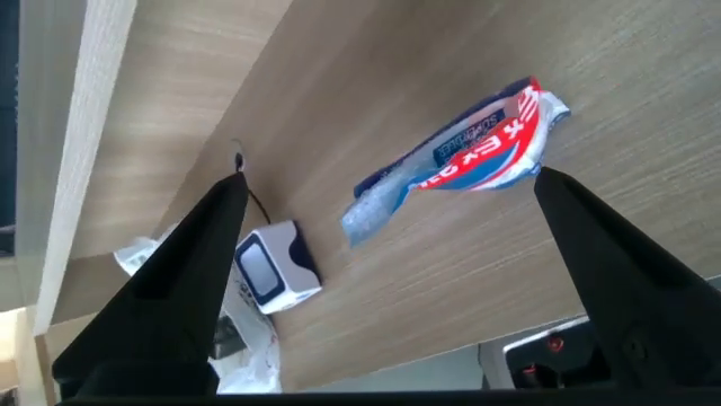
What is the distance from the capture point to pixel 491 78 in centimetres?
29.2

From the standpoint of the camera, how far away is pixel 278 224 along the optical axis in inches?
18.37
